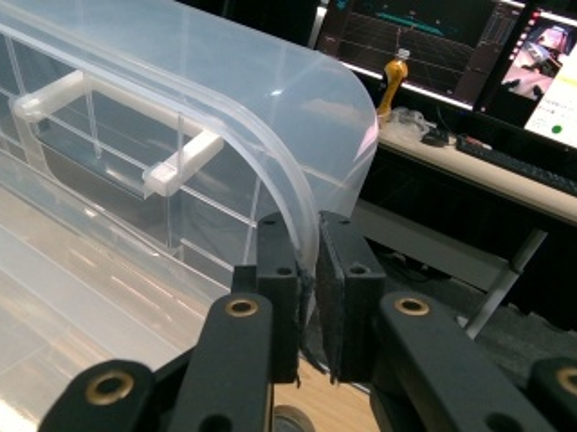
If I drew a straight line from the surface at (480, 38) to the surface at (520, 58), how long would it be?
Answer:
0.14 m
How much distance separates the camera from the keyboard? Don't guess: give "none" if it isn't shown.
Answer:
1.30 m
Camera distance of the surface at (433, 342)?
Answer:
0.06 m
